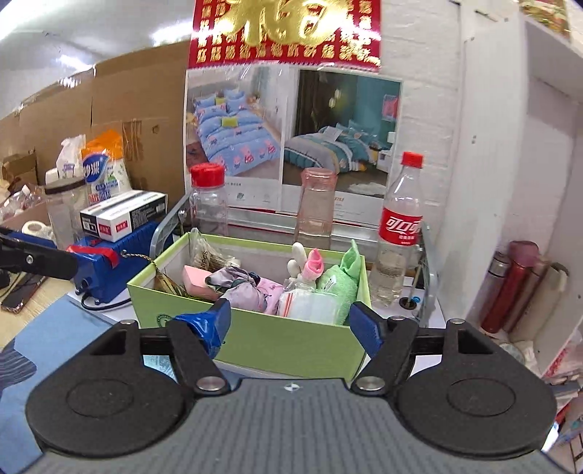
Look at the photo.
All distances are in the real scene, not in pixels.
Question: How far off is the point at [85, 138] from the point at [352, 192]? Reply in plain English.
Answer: About 66.1 centimetres.

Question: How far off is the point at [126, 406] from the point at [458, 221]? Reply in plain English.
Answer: About 48.5 centimetres.

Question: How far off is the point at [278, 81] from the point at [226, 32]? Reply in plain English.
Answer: About 15.8 centimetres.

